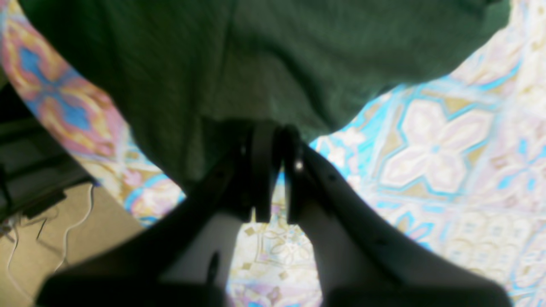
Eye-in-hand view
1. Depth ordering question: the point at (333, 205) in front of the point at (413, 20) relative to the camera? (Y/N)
Y
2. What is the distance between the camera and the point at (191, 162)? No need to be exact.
15 centimeters
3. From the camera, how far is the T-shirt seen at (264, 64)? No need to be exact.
14 centimeters
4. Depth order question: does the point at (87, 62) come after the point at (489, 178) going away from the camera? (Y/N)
N
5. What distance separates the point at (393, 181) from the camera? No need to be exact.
18 centimeters
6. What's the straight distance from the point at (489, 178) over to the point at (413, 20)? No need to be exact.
15 centimeters
